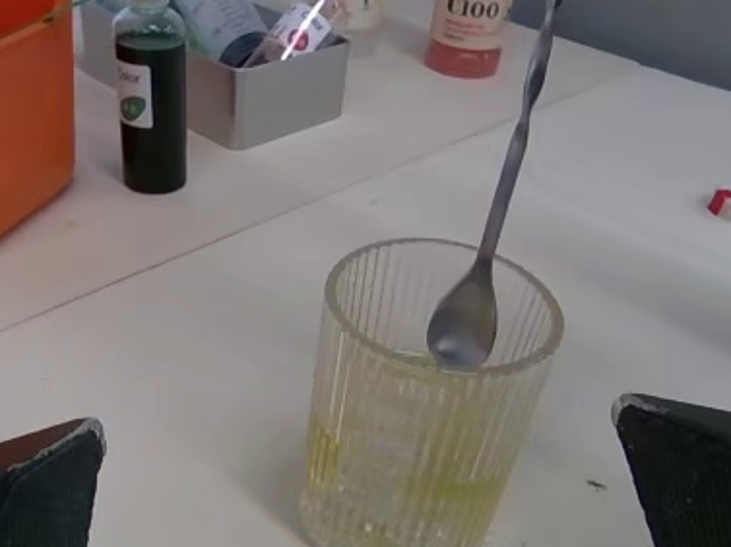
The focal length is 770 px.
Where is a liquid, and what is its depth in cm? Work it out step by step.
Location: (156, 150)
Edge pixels: (151, 35), (151, 193)
Span in pixels = 193 - 35 = 158 px
Physical span ~ 8.6 cm
Distance from the camera = focal length * physical span / span in pixels = 770 * 8.6 / 158 = 41.9 cm
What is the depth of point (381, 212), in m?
0.453
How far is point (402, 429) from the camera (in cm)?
20.8
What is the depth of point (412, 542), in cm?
23.6
